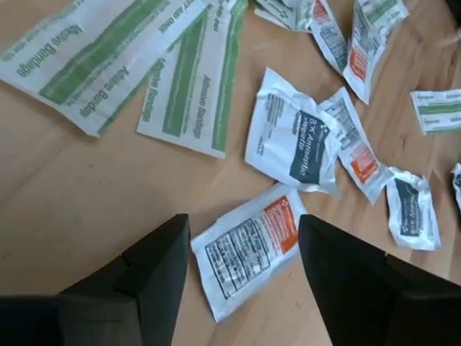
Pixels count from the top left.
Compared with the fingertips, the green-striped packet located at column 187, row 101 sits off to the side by 2.3 centimeters left.
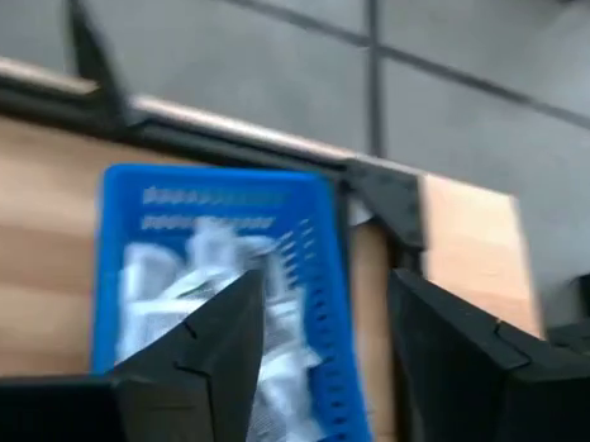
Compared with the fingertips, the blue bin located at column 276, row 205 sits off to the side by 2.1 centimeters left.
